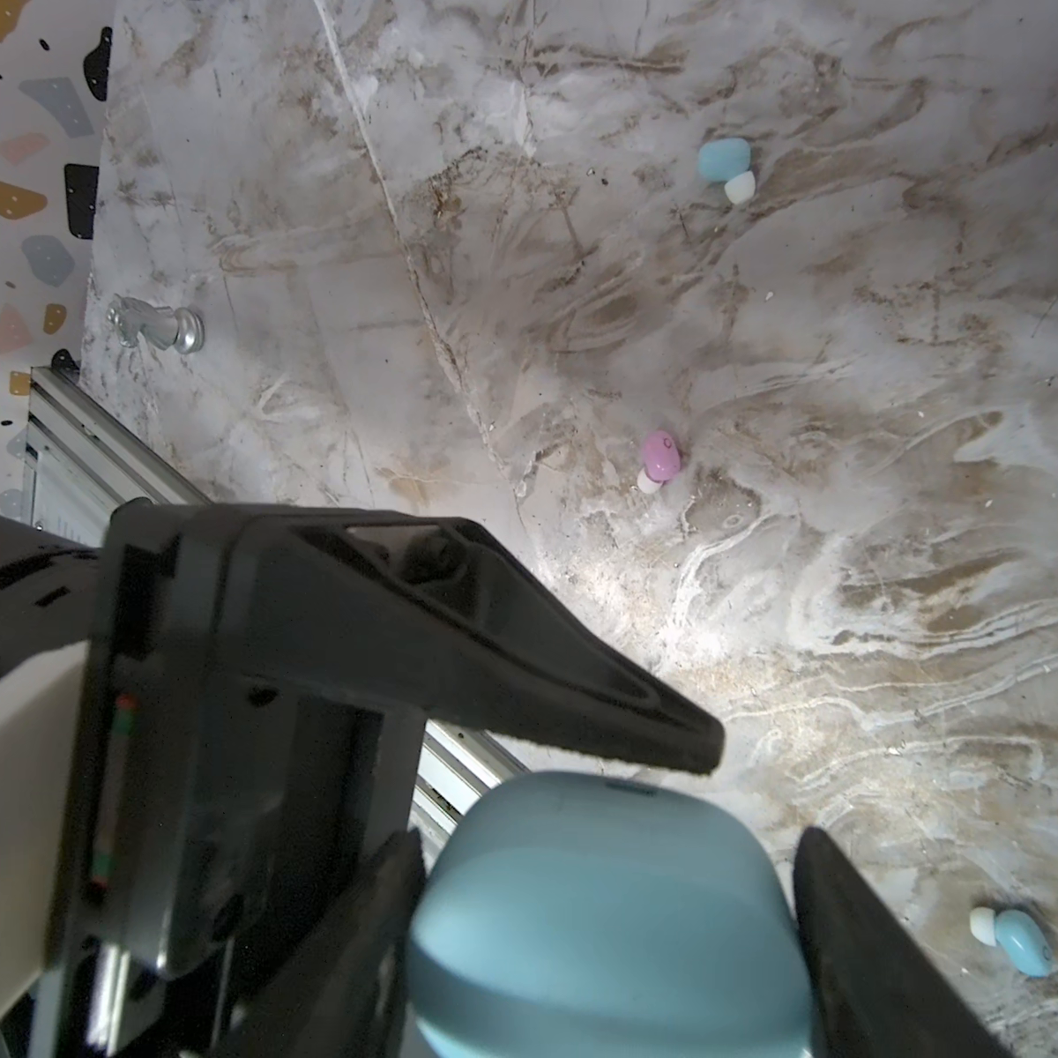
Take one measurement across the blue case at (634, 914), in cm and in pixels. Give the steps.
Real size ≈ 5.6 cm
Edges: (414, 914), (793, 914)
Size in pixels = 793 − 414 = 379 px
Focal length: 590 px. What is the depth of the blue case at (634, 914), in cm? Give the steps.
Depth = focal length × real size / size in pixels = 590 × 5.6 / 379 = 8.7 cm
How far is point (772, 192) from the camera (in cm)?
24.5
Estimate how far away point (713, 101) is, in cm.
25.1
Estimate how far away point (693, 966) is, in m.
0.08
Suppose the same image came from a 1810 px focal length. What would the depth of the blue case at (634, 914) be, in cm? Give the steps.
Depth = focal length × real size / size in pixels = 1810 × 5.6 / 379 = 26.7 cm
